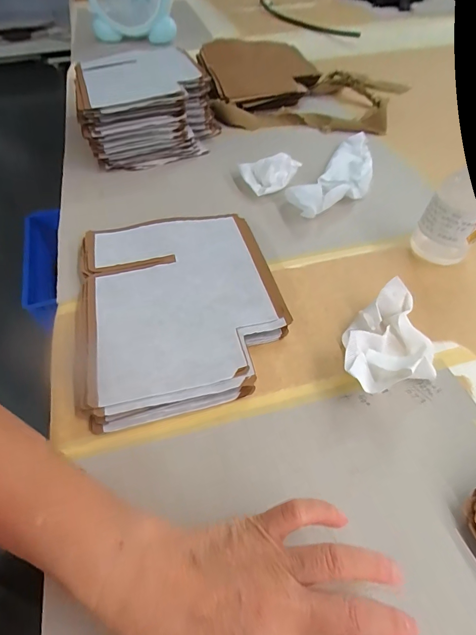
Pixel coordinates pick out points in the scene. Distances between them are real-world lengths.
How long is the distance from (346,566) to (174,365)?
0.674 ft

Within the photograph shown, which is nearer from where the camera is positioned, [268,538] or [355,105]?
[268,538]

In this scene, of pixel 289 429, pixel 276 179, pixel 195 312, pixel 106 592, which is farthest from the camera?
pixel 276 179

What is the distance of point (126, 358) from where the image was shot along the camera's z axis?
1.158 feet

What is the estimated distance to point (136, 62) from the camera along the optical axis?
2.150 ft

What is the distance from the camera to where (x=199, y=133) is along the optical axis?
0.643 meters

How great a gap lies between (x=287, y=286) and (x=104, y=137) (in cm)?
36.3

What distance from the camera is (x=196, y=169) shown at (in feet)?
1.982

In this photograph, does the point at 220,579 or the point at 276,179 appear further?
the point at 276,179

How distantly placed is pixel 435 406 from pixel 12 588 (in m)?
0.417

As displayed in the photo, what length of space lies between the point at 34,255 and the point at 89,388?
106.7 cm

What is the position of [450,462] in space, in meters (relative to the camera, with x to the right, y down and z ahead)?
(0.174, 0.119, 0.304)

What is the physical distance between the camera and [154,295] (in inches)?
15.73

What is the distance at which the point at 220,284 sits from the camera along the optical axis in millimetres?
407

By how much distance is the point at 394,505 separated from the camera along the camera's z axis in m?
0.288

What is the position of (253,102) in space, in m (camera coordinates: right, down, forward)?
(0.030, -0.400, 0.692)

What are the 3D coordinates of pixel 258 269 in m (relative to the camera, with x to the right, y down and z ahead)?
(0.024, -0.056, 0.432)

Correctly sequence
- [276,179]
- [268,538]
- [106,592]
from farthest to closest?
[276,179] → [268,538] → [106,592]

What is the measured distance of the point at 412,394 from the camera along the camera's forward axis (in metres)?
0.341

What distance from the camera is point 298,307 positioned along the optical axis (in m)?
0.408

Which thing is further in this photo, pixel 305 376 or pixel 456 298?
pixel 456 298

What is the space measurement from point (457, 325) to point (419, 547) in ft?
0.734

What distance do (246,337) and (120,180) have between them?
386 millimetres
